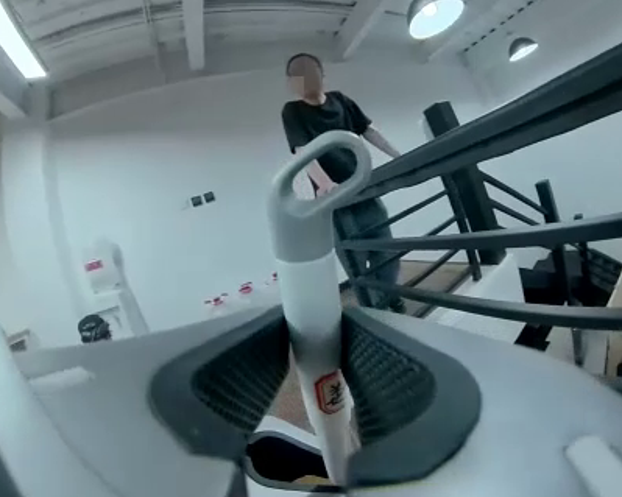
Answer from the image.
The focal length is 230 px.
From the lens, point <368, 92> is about 258 centimetres away.
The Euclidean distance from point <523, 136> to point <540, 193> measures 288 centimetres.
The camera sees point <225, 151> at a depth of 208 centimetres.
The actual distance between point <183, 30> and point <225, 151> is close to 134 centimetres.
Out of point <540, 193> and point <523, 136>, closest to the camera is point <523, 136>.
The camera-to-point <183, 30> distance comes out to 150 centimetres.
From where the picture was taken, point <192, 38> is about 139 centimetres away.
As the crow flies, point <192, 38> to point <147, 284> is 223 centimetres.
